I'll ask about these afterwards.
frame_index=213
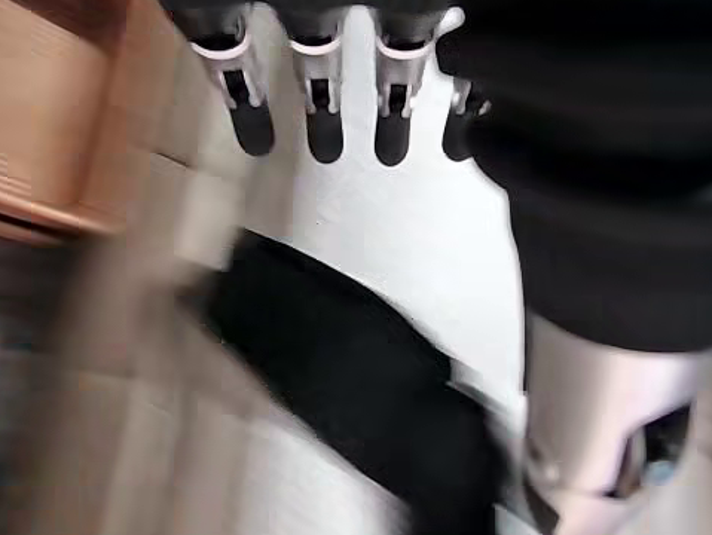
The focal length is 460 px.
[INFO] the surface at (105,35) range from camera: 58.0cm
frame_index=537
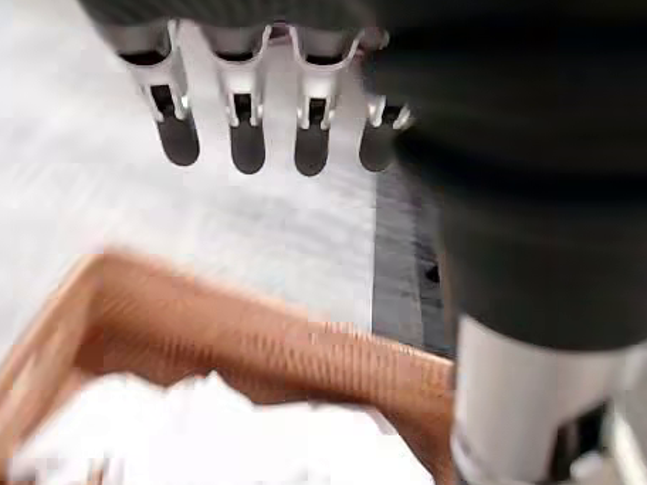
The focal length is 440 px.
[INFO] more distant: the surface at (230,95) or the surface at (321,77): The surface at (230,95)
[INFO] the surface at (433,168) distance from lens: 7.2cm
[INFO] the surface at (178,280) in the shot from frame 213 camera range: 50.3cm
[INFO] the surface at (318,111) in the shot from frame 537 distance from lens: 15.4cm
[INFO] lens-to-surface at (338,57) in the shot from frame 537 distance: 12.3cm
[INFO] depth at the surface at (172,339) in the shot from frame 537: 35.6cm
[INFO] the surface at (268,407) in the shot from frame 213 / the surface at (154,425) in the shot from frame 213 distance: 13.4cm
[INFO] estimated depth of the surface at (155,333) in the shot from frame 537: 35.4cm
